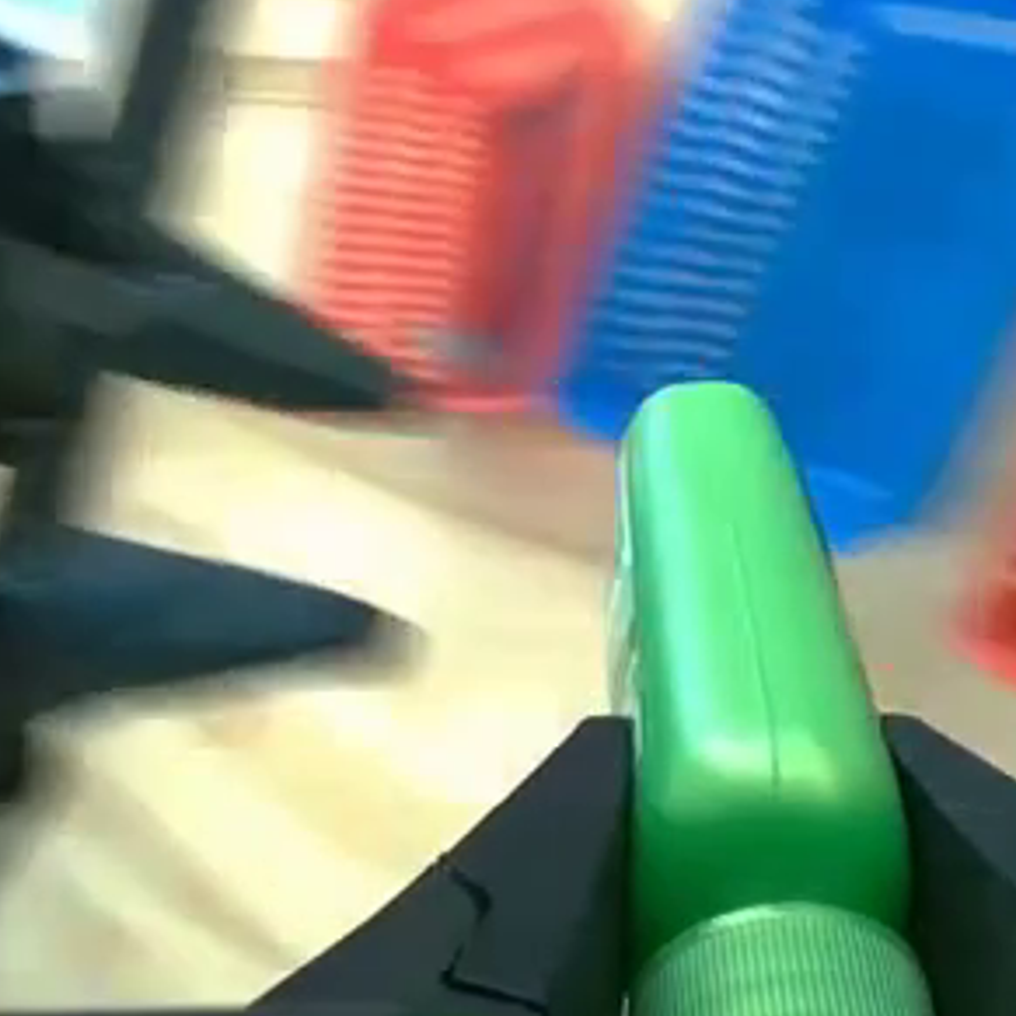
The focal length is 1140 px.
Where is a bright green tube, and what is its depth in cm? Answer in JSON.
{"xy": [741, 720], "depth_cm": 8.9}
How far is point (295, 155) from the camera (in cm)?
51.6
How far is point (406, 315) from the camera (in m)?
0.414
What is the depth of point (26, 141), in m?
0.175
